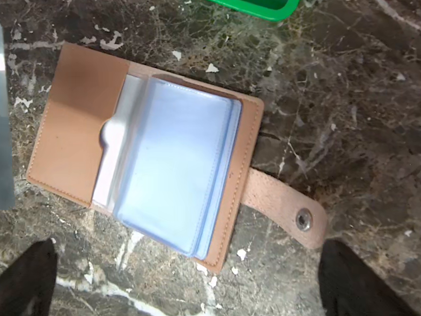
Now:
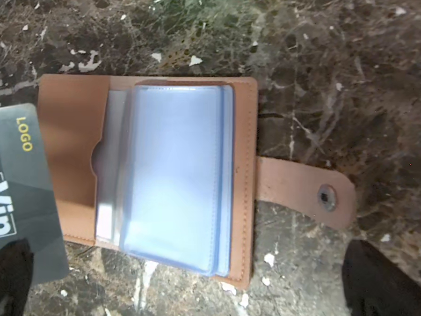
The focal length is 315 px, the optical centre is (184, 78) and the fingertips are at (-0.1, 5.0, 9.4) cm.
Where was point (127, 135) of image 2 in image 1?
[136, 118]
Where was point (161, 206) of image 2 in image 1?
[156, 188]
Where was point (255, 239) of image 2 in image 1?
[233, 235]
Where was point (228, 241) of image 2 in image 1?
[211, 232]
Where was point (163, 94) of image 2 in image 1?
[178, 92]
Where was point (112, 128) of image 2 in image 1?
[124, 109]
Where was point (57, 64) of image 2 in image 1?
[79, 34]
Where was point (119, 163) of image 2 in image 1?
[125, 141]
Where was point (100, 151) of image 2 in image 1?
[109, 126]
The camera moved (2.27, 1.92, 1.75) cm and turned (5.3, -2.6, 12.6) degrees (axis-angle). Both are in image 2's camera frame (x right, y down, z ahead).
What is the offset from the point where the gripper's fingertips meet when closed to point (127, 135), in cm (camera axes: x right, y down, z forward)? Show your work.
Match in image 1: (136, 118)
Lens distortion: small
Without the rotation = (136, 118) rotated by (-5.3, 2.6, -12.6) degrees = (163, 156)
Parallax in x = 163 - 127 = 36 px
Pixels from centre = 163 - 184 = -21 px
Depth = (focal length × move right - pixels from centre × move ahead) / parallax = (315 × 2.27 - (-21) × 1.75) / 36 = (715.05 - (-36.75)) / 36 = 751.8 / 36 = 20.9 cm
Right of the camera ≈ -3.8 cm
Down from the camera ≈ 3.5 cm
From the fingertips = (right, down, depth) - fingertips = (-3.8, 3.5, 20.9) - (-0.1, 5.0, 9.4) = (-3.7, -1.5, 11.5) cm
Between the fingers? no
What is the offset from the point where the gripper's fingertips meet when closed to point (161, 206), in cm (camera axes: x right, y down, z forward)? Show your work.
Match in image 1: (156, 188)
Lens distortion: small
Without the rotation = (156, 188) rotated by (-5.3, 2.6, -12.6) degrees = (198, 224)
Parallax in x = 198 - 161 = 37 px
Pixels from centre = 198 - 184 = 14 px
Depth = (focal length × move right - pixels from centre × move ahead) / parallax = (315 × 2.27 - 14 × 1.75) / 37 = (715.05 - 24.5) / 37 = 690.55 / 37 = 18.7 cm
Right of the camera ≈ -1.4 cm
Down from the camera ≈ 7.0 cm
From the fingertips = (right, down, depth) - fingertips = (-1.4, 7.0, 18.7) - (-0.1, 5.0, 9.4) = (-1.3, 2.0, 9.3) cm
Between the fingers? no
